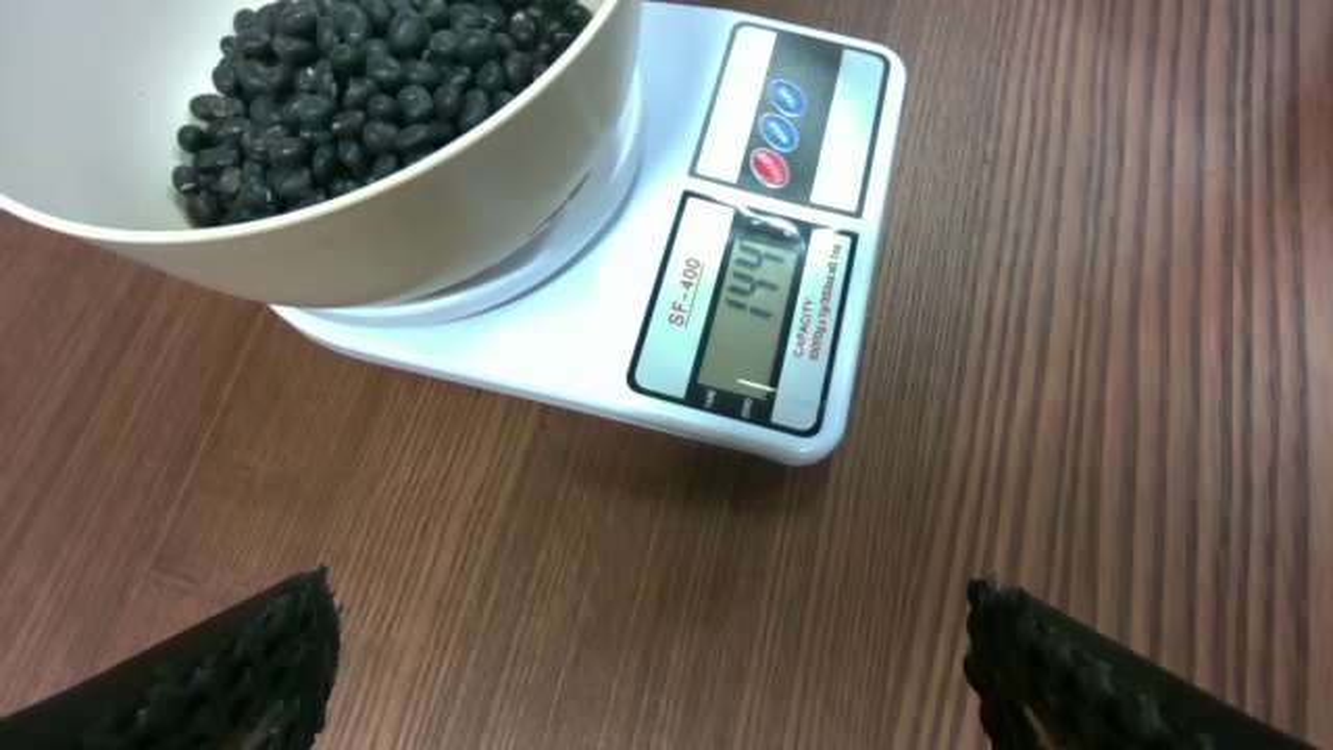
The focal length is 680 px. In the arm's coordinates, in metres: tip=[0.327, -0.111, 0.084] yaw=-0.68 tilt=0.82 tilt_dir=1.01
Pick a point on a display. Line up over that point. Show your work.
Display: at (738, 367)
Spot straight below the gripper: (711, 622)
Gap right in the picture ≈ 0.010 m
Gap up in the picture ≈ 0.069 m
Picture right, in the arm's axes = (cos(yaw), sin(yaw)) = (cos(-0.68), sin(-0.68)) = (0.778, -0.629)
Picture up, in the arm's axes = (-sin(yaw), cos(yaw)) = (0.629, 0.778)
Move = gap right * picture right + gap up * picture up = 0.010 * (0.778, -0.629) + 0.069 * (0.629, 0.778) = (0.051, 0.047) m
New position = tip + move = (0.327, -0.111) + (0.051, 0.047) = (0.378, -0.064) m
Distance to move = sqrt(0.051^2 + 0.047^2) = 0.069 m
Lined up before moving (within 0.02 m)? 0.069 >= 0.02, so no
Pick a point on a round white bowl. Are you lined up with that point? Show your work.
Round white bowl: at (109, 63)
Spot straight below the gripper: (711, 622)
Gap right in the picture ≈ -0.164 m
Gap up in the picture ≈ 0.148 m
Picture right, in the arm's axes = (cos(yaw), sin(yaw)) = (cos(-0.68), sin(-0.68)) = (0.778, -0.629)
Picture up, in the arm's axes = (-sin(yaw), cos(yaw)) = (0.629, 0.778)
Move = gap right * picture right + gap up * picture up = -0.164 * (0.778, -0.629) + 0.148 * (0.629, 0.778) = (-0.035, 0.218) m
New position = tip + move = (0.327, -0.111) + (-0.035, 0.218) = (0.292, 0.107) m
Distance to move = sqrt((-0.035)^2 + 0.218^2) = 0.221 m
Lined up (within 0.02 m)? 0.221 >= 0.02, so no
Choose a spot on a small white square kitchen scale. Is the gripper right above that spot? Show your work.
Small white square kitchen scale: at (669, 319)
Spot straight below the gripper: (711, 622)
Gap right in the picture ≈ -0.009 m
Gap up in the picture ≈ 0.083 m
Picture right, in the arm's axes = (cos(yaw), sin(yaw)) = (cos(-0.68), sin(-0.68)) = (0.778, -0.629)
Picture up, in the arm's axes = (-sin(yaw), cos(yaw)) = (0.629, 0.778)
Move = gap right * picture right + gap up * picture up = -0.009 * (0.778, -0.629) + 0.083 * (0.629, 0.778) = (0.045, 0.070) m
New position = tip + move = (0.327, -0.111) + (0.045, 0.070) = (0.372, -0.041) m
Distance to move = sqrt(0.045^2 + 0.070^2) = 0.083 m
Lined up (within 0.02 m)? 0.083 >= 0.02, so no
